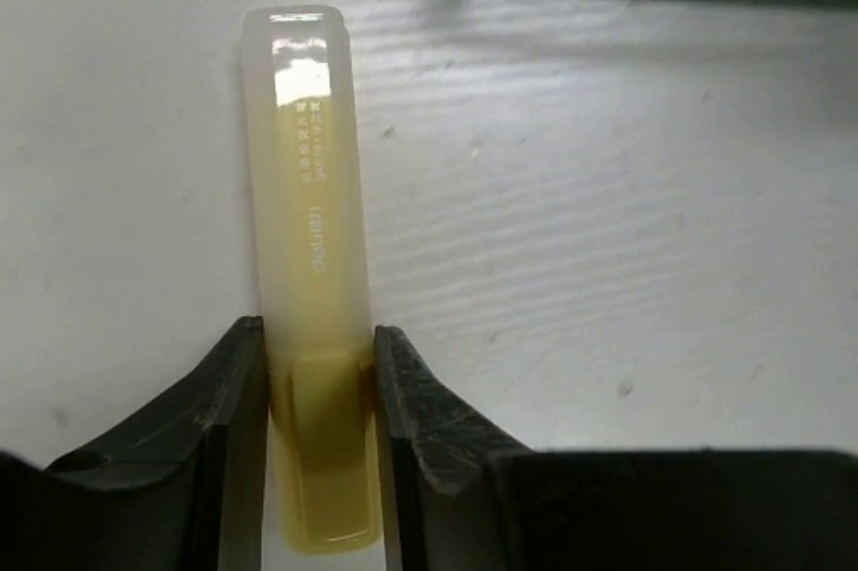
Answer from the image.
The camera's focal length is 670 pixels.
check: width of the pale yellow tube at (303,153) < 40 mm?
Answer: yes
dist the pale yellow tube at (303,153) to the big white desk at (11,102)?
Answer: 7 cm or so.
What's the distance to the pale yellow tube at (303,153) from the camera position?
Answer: Maybe 14 cm.
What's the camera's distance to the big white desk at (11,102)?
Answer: Approximately 15 cm.
